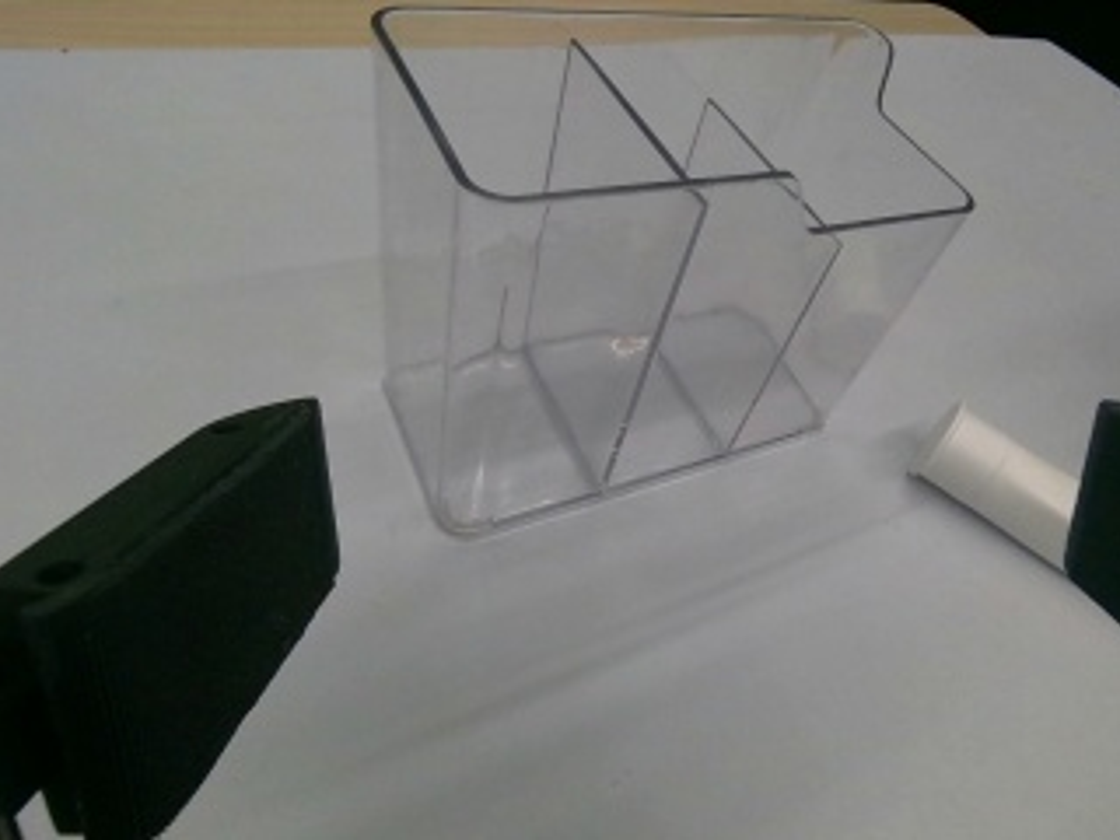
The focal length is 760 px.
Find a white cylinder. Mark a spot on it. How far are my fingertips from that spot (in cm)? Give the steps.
Where the fingertips would meet: pixel (715, 470), depth ≈ 11.4 cm
White cylinder: pixel (999, 477), depth ≈ 22.5 cm
Forward = object depth - fingertip depth = 22.5 - 11.4 = 11.1 cm
Right of the fingertips ≈ 9.4 cm
Down from the fingertips ≈ 0.9 cm
Straight-line distance = sqrt(forward^2 + right^2 + down^2) = sqrt(11.1^2 + 9.4^2 + 0.9^2) = 14.6 cm
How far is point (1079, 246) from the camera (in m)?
0.363
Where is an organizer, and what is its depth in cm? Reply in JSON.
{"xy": [645, 264], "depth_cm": 13.9}
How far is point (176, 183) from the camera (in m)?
0.240
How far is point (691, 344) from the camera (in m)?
0.167
